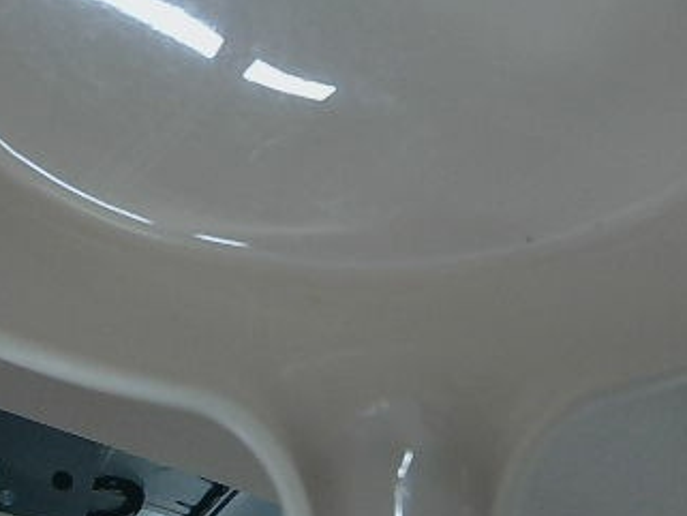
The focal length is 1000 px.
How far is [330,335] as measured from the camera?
143 millimetres

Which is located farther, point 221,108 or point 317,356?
point 221,108

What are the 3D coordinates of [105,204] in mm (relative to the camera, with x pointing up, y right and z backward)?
(9, -40, -167)

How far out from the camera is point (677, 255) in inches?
6.15

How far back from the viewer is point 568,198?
0.555ft

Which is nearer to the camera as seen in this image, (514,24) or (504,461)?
(504,461)

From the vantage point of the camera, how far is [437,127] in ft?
0.569

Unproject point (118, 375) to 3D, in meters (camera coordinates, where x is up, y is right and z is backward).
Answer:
(-0.015, -0.028, -0.125)

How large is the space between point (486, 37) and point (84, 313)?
86 millimetres

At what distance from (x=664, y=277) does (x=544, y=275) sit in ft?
0.060

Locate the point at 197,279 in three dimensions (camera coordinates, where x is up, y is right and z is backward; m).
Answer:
(-0.003, -0.023, -0.154)

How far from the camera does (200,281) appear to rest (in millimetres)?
154

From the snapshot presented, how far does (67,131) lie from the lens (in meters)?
0.167

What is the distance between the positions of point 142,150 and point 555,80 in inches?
2.88

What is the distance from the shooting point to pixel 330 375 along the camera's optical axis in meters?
0.134

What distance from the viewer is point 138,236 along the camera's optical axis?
0.164 m

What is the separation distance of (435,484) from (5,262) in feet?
0.224

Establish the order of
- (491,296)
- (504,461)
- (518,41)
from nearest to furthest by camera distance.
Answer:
(504,461) → (491,296) → (518,41)

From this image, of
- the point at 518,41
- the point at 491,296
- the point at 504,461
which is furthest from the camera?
the point at 518,41

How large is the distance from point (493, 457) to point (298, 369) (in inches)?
1.12

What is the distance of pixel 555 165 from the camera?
17.2cm

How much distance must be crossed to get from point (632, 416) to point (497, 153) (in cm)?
43.5
